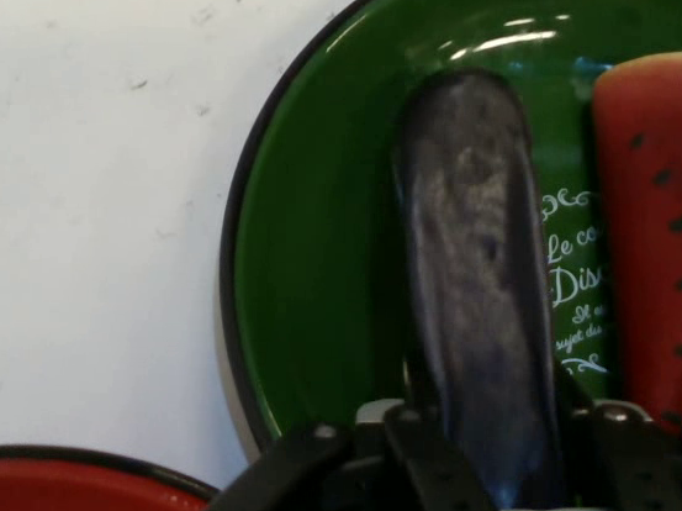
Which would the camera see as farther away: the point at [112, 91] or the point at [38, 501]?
The point at [112, 91]
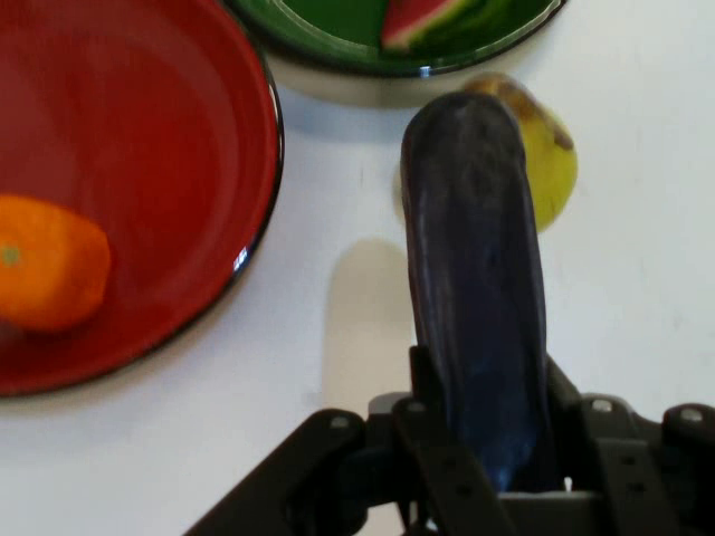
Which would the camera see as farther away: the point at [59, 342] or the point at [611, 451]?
The point at [59, 342]
